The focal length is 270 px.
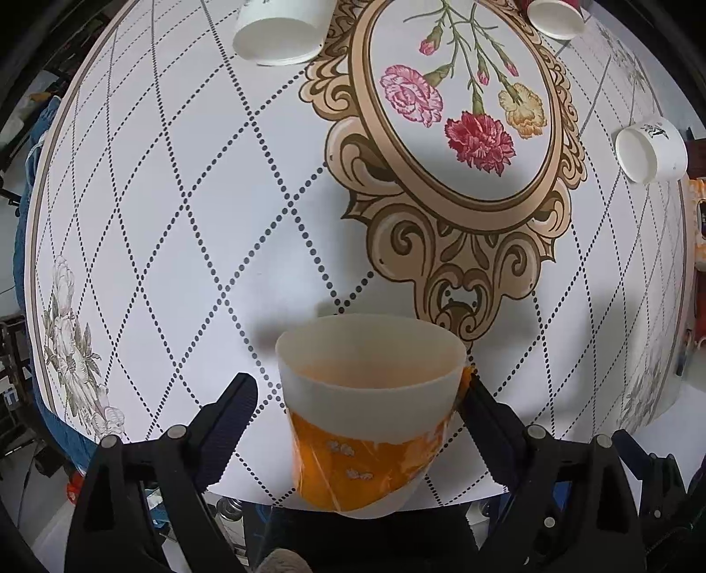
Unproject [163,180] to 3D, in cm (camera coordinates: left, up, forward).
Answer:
(12.0, 7.5, 12.7)

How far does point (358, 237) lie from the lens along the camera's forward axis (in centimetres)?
13.6

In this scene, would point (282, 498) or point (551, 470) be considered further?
point (282, 498)

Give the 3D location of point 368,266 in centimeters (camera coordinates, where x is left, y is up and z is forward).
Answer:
(-0.7, 1.7, 13.8)

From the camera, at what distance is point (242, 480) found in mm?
154

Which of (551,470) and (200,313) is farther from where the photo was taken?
(200,313)

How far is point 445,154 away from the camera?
13.1 centimetres

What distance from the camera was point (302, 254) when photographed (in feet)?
0.45

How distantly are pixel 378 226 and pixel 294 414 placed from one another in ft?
0.32

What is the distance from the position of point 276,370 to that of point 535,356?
16.4 cm

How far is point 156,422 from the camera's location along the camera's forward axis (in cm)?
14.7

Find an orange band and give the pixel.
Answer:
(360, 464)

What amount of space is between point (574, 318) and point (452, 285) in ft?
0.35

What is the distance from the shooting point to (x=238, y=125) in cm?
12.4

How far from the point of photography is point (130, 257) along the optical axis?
13.2 cm

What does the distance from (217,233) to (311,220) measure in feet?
0.18

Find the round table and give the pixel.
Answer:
(176, 220)

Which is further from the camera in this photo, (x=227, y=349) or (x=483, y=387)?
(x=227, y=349)

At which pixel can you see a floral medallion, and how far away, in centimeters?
(458, 109), 12.6 centimeters

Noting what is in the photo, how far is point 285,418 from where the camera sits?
0.15 m
